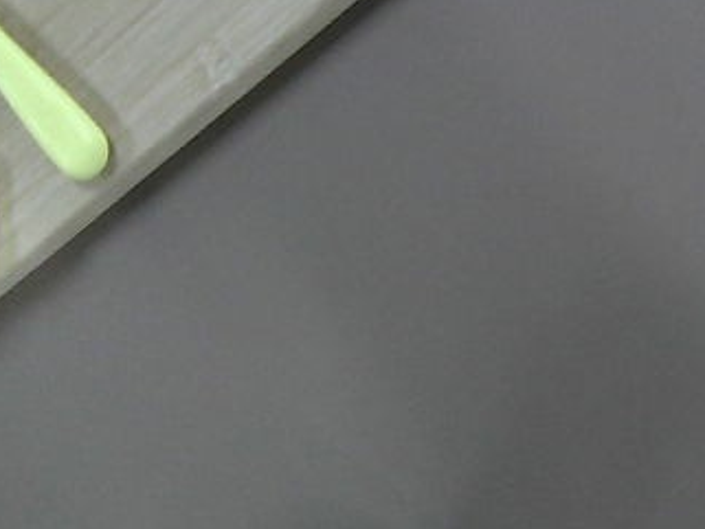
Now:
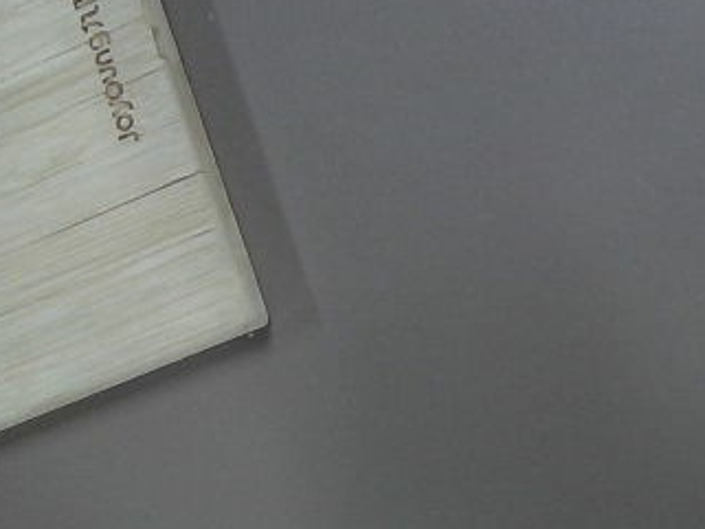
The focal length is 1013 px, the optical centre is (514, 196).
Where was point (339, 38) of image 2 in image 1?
out of view
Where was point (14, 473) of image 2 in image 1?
[312, 102]
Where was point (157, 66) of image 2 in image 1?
out of view
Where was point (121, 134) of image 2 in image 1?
out of view
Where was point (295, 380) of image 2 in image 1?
out of view
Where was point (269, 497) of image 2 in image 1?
[609, 27]
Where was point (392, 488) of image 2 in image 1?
out of view
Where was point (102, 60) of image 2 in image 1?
out of view
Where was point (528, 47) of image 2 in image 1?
out of view
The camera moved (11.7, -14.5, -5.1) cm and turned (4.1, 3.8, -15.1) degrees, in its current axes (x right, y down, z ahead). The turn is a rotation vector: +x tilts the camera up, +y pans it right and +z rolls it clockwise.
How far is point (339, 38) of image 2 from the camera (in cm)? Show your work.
Same point in image 1: out of view, so can't triangulate
Depth by eye ≈ 40.7 cm
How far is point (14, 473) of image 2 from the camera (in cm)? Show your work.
Same point in image 1: (312, 102)
Lens distortion: small
Corrected for the turn = (312, 102) rotated by (-4.1, -3.8, 15.1) degrees = (266, 115)
Disparity in y = 115 − 473 = -358 px
Pixels from centre = 115 − 196 = -81 px
Depth = (focal length × move down − pixels from centre × move ahead) ÷ disparity = (1013 × (-14.5) − (-81) × (-5.1)) ÷ (-358) = (-14688.5 − 413.1) ÷ (-358) = -15101.6 ÷ (-358) = 42.2 cm
